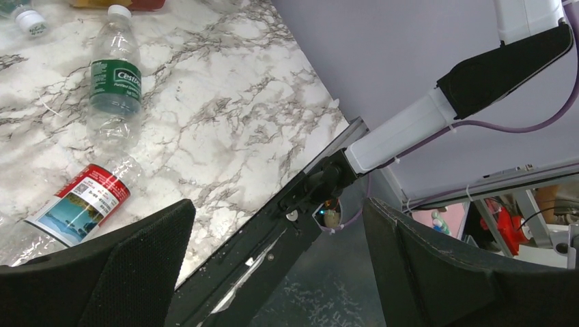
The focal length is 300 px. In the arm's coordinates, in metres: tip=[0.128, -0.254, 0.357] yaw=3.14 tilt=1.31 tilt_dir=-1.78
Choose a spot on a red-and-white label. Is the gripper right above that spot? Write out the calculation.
Red-and-white label: at (71, 216)
Spot straight below the gripper: (132, 253)
Offset right in the image ≈ -0.080 m
Offset up in the image ≈ 0.032 m
Image right, in the arm's axes = (cos(yaw), sin(yaw)) = (cos(3.14), sin(3.14)) = (-1.000, 0.002)
Image up, in the arm's axes = (-sin(yaw), cos(yaw)) = (-0.002, -1.000)
Move = offset right · image right + offset up · image up = -0.080 · (-1.000, 0.002) + 0.032 · (-0.002, -1.000) = (0.080, -0.032) m
Target = tip + move = (0.128, -0.254) + (0.080, -0.032) = (0.208, -0.286) m
Distance to move = √(0.080² + (-0.032)²) = 0.086 m
Lined up (within 0.02 m)? 0.086 ≥ 0.02, so no
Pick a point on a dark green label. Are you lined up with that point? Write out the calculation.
Dark green label: at (115, 75)
Spot straight below the gripper: (132, 253)
Offset right in the image ≈ -0.072 m
Offset up in the image ≈ 0.229 m
Image right, in the arm's axes = (cos(yaw), sin(yaw)) = (cos(3.14), sin(3.14)) = (-1.000, 0.002)
Image up, in the arm's axes = (-sin(yaw), cos(yaw)) = (-0.002, -1.000)
Move = offset right · image right + offset up · image up = -0.072 · (-1.000, 0.002) + 0.229 · (-0.002, -1.000) = (0.072, -0.229) m
Target = tip + move = (0.128, -0.254) + (0.072, -0.229) = (0.200, -0.483) m
Distance to move = √(0.072² + (-0.229)²) = 0.240 m
Lined up (within 0.02 m)? 0.240 ≥ 0.02, so no
